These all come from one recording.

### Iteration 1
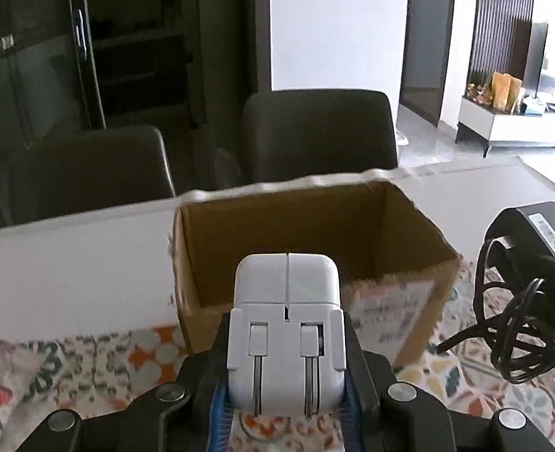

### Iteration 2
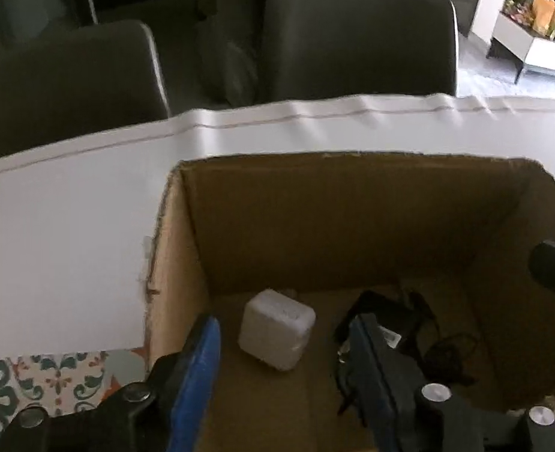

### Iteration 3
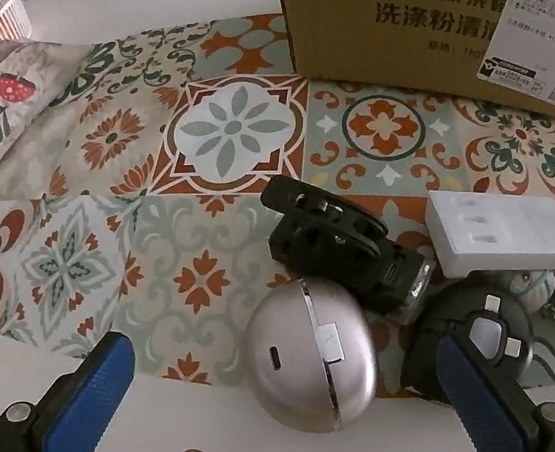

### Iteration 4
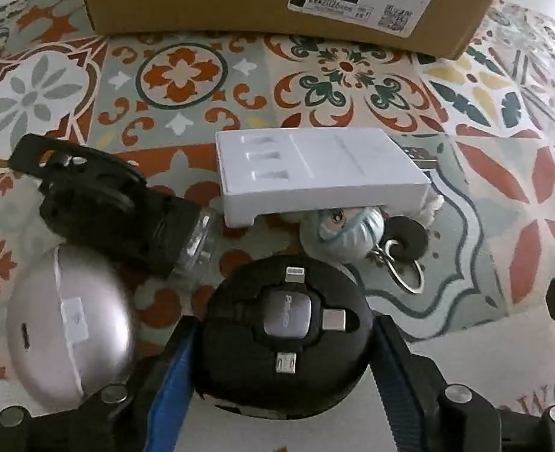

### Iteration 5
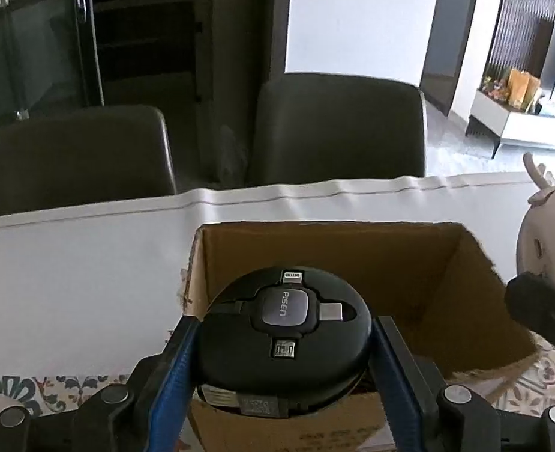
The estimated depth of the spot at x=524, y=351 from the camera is 8 inches.
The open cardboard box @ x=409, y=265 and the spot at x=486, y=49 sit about 107 inches from each other.
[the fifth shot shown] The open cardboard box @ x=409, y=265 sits 13 inches from the camera.
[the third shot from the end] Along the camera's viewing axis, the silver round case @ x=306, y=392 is 5 inches out.
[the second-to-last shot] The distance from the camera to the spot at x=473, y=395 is 3 inches.
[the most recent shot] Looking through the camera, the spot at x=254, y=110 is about 63 inches away.
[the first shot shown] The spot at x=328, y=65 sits 56 inches from the camera.
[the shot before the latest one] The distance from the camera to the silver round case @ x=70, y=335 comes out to 4 inches.
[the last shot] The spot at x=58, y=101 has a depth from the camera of 50 inches.
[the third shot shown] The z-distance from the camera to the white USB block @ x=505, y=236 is 5 inches.
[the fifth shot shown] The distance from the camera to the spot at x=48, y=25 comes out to 41 inches.
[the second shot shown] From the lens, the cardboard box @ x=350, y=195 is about 8 inches away.
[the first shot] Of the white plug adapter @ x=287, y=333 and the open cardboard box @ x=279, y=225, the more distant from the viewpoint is the open cardboard box.
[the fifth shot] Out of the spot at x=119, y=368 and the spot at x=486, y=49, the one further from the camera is the spot at x=486, y=49.
